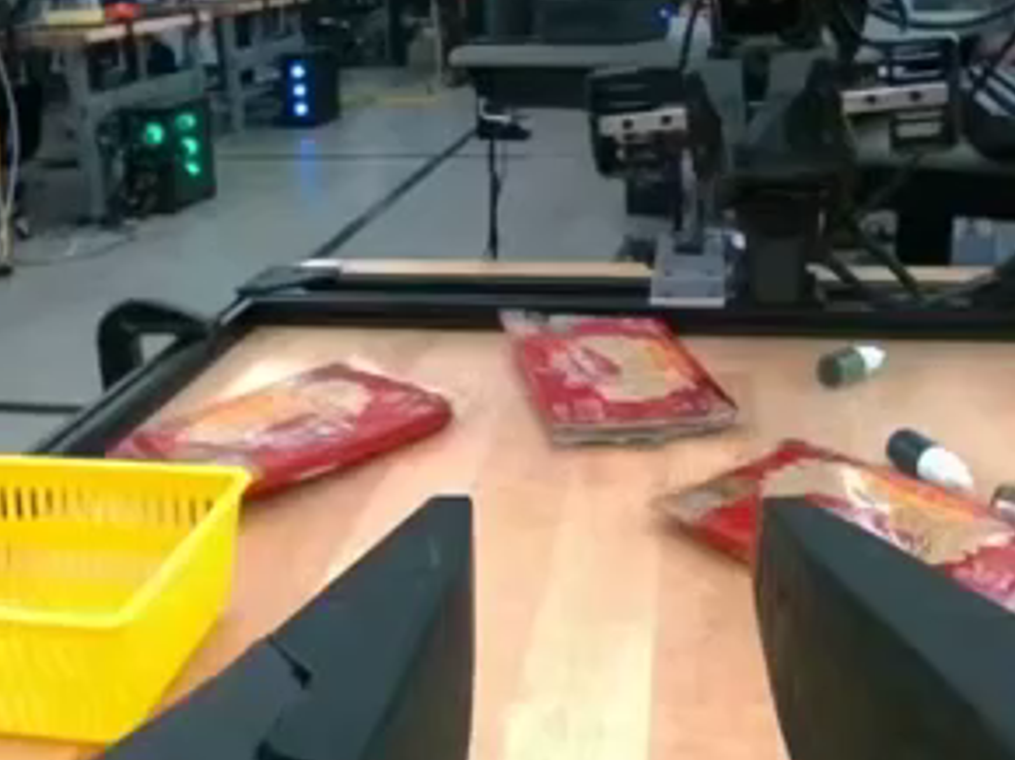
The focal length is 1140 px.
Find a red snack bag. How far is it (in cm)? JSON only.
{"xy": [624, 390], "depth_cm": 63.1}
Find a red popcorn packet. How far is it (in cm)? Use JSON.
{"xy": [299, 429], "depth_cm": 57.4}
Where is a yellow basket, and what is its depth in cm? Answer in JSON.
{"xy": [64, 628], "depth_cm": 35.0}
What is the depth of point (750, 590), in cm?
45.7
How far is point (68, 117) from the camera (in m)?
4.390
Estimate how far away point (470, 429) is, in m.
0.617
